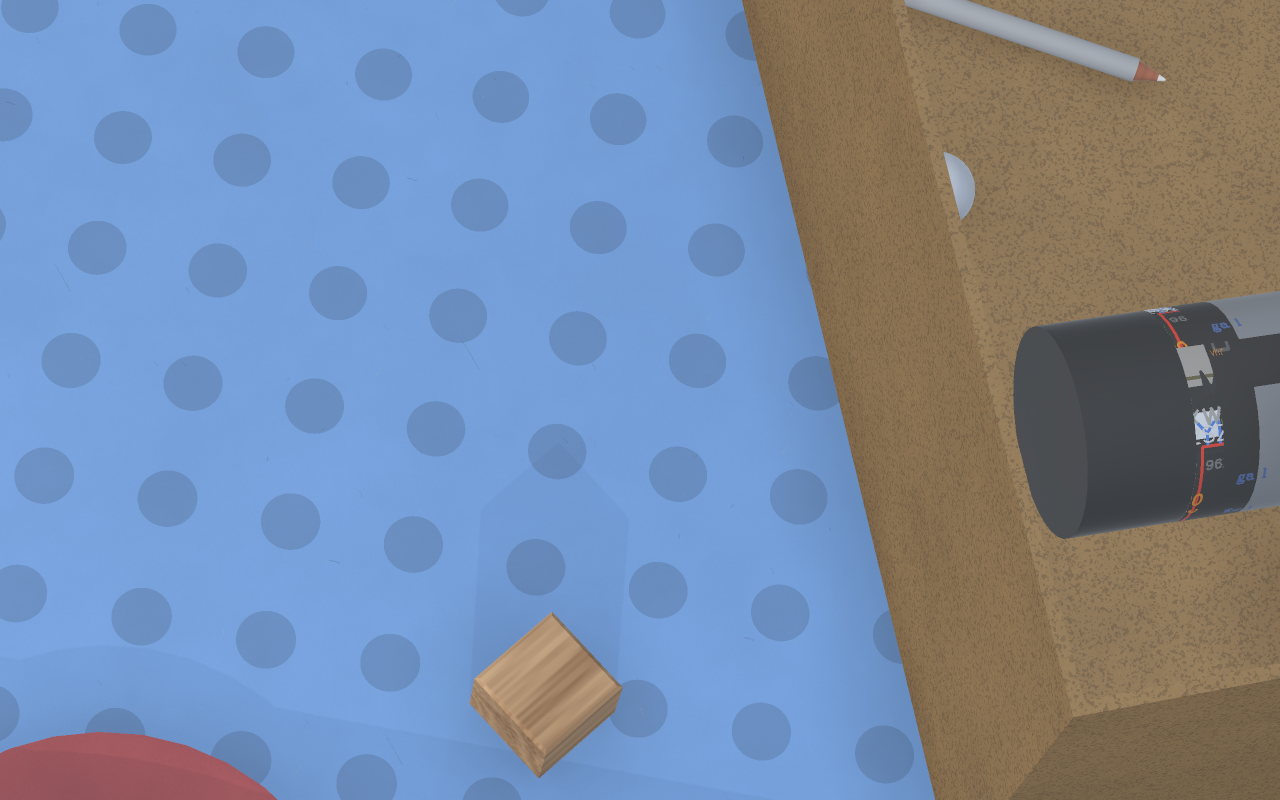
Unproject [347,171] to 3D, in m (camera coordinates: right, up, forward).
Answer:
(-0.111, 0.087, 1.446)

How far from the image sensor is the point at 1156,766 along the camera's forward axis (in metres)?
1.273

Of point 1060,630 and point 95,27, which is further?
point 95,27

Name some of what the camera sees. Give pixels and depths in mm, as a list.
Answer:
- cube (545,694): 1346 mm

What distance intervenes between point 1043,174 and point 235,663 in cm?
36.6

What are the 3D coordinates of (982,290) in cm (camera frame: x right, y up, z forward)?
(13.1, 4.2, 145.1)

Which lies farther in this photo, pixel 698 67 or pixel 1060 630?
pixel 698 67

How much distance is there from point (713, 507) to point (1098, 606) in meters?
0.148

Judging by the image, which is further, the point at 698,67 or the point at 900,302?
the point at 698,67

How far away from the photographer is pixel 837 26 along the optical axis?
4.360ft

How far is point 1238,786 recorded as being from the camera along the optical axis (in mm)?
1340

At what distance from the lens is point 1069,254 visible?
4.787ft

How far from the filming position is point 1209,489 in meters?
1.325

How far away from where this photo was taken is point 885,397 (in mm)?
1354

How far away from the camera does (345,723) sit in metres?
1.374

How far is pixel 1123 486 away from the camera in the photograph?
1313mm

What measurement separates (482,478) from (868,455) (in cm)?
14.3

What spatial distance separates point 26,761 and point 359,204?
25.1 centimetres
